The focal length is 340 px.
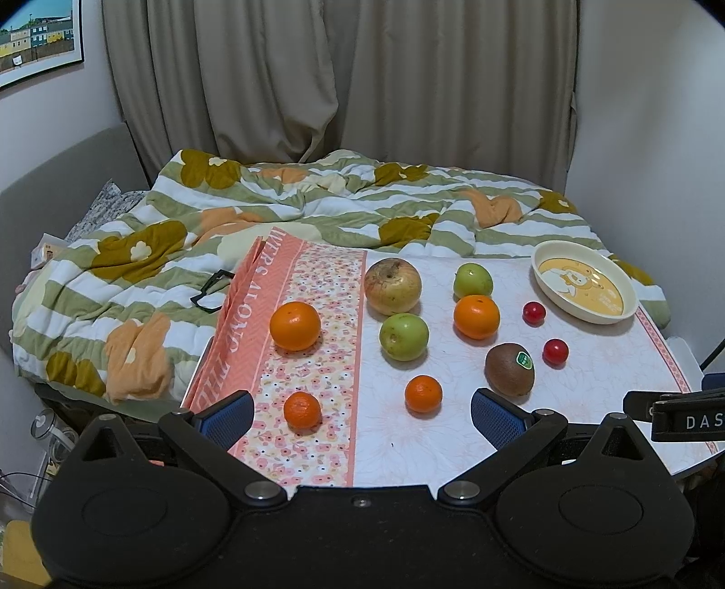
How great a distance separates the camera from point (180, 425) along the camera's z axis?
0.284ft

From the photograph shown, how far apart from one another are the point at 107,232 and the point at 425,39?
4.664 feet

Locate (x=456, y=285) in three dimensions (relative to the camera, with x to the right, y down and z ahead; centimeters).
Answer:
(12.3, -4.1, 43.4)

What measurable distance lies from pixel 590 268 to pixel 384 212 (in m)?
0.675

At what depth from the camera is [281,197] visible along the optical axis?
3.446 feet

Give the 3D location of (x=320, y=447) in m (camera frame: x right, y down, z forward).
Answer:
(-0.040, 0.124, 0.303)

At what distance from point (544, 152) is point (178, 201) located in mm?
1618

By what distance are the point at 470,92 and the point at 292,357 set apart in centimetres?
144.4

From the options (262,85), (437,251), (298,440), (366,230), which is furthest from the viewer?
(262,85)

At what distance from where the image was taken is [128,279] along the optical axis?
787mm

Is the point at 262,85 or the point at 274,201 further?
the point at 262,85

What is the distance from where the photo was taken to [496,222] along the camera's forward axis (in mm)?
995

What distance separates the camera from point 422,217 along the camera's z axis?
39.44 inches

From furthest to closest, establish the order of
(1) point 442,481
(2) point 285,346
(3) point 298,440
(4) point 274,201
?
(4) point 274,201 > (2) point 285,346 > (3) point 298,440 > (1) point 442,481

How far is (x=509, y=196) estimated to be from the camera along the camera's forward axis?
1071 mm

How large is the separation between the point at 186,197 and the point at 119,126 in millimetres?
724

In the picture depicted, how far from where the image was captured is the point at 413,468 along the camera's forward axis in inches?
11.24

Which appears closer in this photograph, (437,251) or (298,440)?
(298,440)

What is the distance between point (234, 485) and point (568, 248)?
2.035ft

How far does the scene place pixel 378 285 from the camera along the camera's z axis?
1.308ft

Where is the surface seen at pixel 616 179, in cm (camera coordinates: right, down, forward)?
(96.7, -52.6, 94.8)

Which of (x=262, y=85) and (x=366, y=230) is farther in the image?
(x=262, y=85)

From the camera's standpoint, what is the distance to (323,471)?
0.284 m
